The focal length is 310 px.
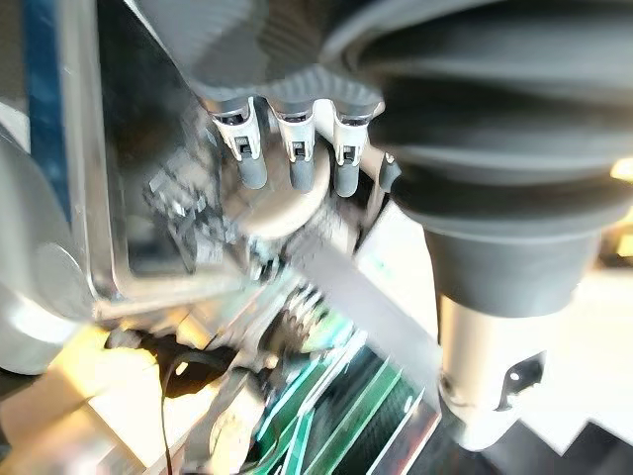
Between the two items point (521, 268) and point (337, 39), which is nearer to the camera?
point (337, 39)

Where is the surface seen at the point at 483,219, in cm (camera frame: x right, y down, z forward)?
(3.4, -0.8, 6.6)

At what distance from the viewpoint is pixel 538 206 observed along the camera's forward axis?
0.062 metres

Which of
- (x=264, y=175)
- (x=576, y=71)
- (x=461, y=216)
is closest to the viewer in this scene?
(x=576, y=71)

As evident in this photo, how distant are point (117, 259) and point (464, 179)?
39.9 centimetres

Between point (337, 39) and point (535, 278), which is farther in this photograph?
point (535, 278)

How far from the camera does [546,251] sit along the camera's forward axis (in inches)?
3.10

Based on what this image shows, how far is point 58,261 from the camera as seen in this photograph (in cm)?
20.9

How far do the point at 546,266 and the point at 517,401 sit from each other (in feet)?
0.213

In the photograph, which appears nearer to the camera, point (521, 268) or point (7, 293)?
point (521, 268)

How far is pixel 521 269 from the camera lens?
8.4 centimetres

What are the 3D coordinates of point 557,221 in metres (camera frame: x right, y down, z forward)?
(0.046, -0.007, 0.061)

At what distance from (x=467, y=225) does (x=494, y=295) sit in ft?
0.119

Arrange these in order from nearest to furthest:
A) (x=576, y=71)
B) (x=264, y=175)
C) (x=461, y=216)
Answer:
(x=576, y=71)
(x=461, y=216)
(x=264, y=175)

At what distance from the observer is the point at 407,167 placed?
0.078m

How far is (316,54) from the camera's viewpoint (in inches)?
2.64

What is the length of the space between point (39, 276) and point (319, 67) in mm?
218

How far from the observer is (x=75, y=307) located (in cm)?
21.0

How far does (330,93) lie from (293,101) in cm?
1.3

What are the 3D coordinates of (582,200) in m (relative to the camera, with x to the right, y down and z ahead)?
(0.051, -0.011, 0.061)

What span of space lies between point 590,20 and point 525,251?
52mm

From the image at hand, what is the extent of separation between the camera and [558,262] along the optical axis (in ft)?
0.268

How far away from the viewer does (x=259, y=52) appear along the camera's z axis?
0.230ft
